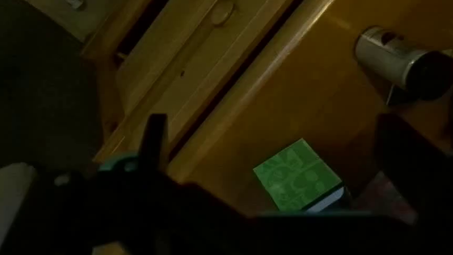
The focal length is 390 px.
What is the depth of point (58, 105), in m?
1.080
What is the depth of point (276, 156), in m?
0.450
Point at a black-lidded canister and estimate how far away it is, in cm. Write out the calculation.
Location: (390, 54)
Edge pixels: (356, 42), (451, 84)
Size in the image = sqrt((451 - 356)**2 + (84 - 42)**2) = 104 px
True size ~ 10.0 cm
Depth = focal length * true size / size in the image = 390 * 10.0 / 104 = 37.5 cm
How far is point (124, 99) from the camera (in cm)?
59.1
